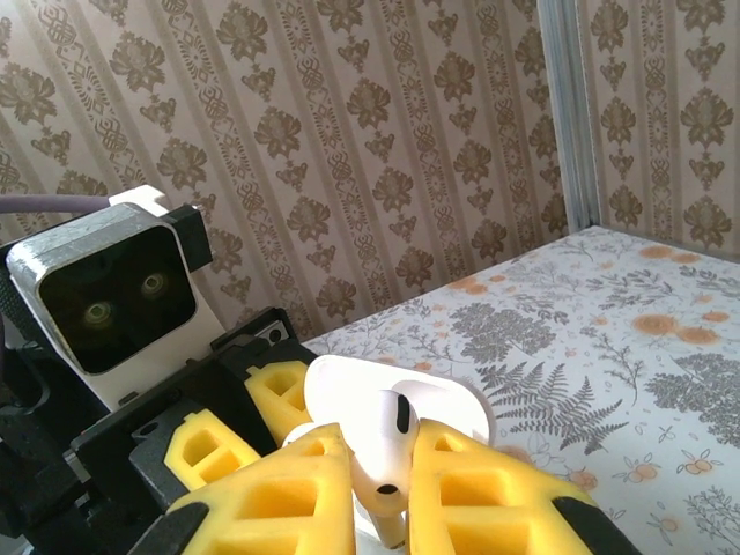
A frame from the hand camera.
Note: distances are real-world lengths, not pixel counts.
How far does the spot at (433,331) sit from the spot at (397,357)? about 6.4 cm
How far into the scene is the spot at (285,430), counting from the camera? about 14.8 cm
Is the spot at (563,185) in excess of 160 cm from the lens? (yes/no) no
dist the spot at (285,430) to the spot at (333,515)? about 9.2 cm
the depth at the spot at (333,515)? about 6.0 cm
